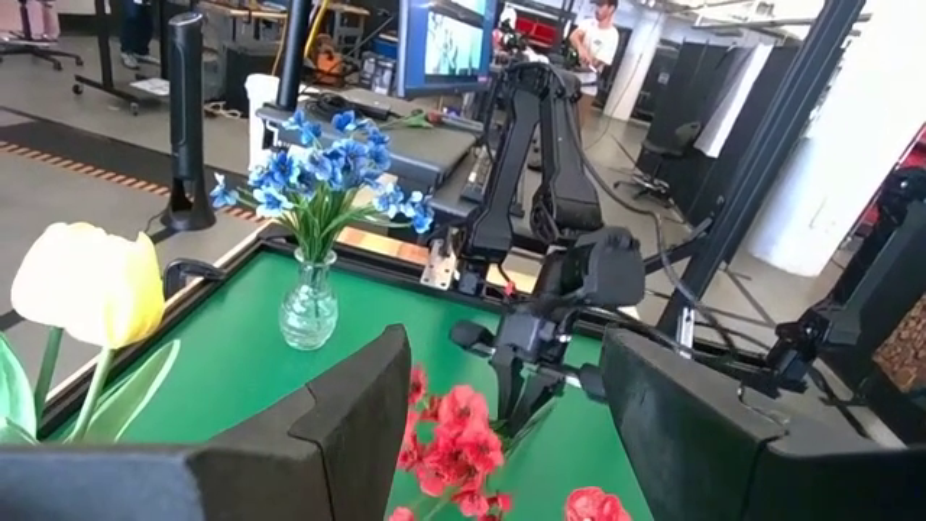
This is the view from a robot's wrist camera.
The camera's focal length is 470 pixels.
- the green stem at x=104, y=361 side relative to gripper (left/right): left
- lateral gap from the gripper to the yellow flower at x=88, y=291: 162 mm to the left
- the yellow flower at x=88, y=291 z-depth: 186 mm
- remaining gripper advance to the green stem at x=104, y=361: 72 mm
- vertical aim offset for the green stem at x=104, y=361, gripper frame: 49 mm down
